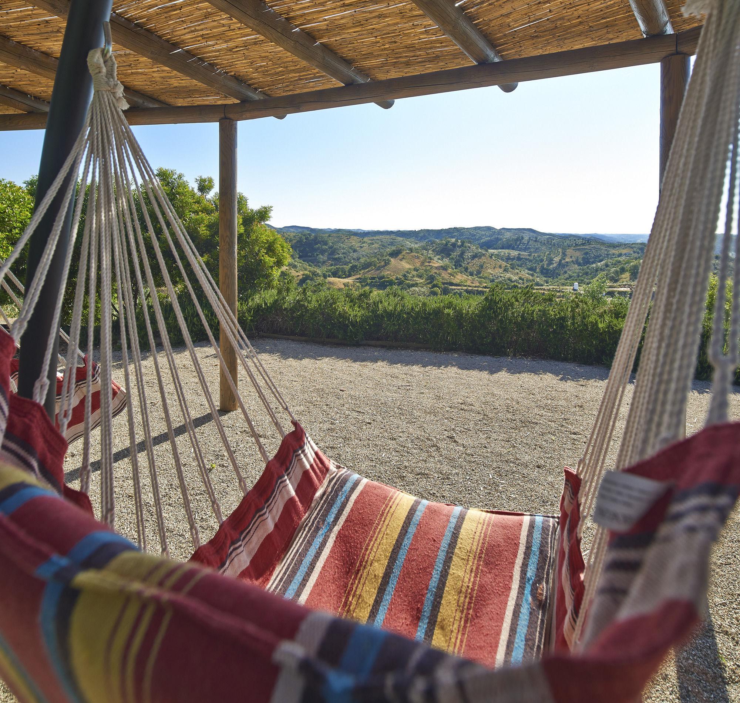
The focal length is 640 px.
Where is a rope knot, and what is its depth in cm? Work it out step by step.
Location: (106, 76)
Opposite edges: (91, 50), (124, 108)
Span in the image = √((124 - 91)² + (108 - 50)²) = 67 px
Actual span ≈ 12.3 cm
Distance from the camera = focal length · actual span / span in the image = 640 · 12.3 / 67 = 117.5 cm
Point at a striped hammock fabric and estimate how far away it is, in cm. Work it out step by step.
Location: (390, 557)
Opposite edges: (234, 513), (547, 604)
Span in the image = √((547 - 234)² + (604 - 513)²) = 326 px
Actual span ≈ 63.4 cm
Distance from the camera = focal length · actual span / span in the image = 640 · 63.4 / 326 = 124.5 cm
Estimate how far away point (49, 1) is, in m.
1.53
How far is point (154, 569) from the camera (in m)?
0.82
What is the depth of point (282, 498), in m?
1.31
